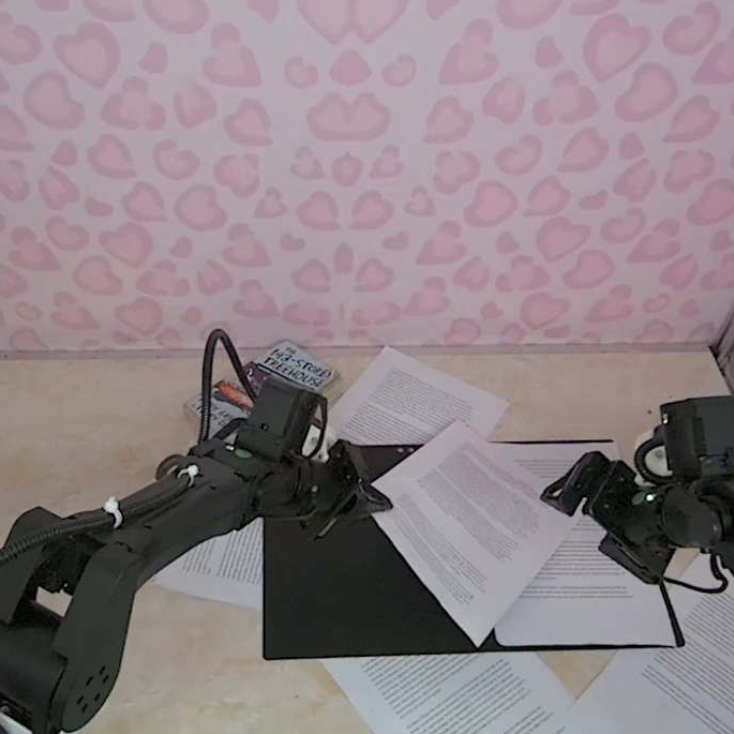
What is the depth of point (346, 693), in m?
0.892
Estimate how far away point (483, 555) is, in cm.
96.8
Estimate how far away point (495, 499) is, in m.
1.053
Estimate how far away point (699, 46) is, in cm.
92.2
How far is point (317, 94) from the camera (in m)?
0.966
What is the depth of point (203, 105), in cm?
97.1
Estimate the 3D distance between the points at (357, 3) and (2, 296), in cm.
64.4
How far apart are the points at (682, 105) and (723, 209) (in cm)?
18.5
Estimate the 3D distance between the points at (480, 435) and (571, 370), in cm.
20.2
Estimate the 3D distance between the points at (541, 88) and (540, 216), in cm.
18.4
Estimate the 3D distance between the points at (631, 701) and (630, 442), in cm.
38.7
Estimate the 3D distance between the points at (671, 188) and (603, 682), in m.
0.644
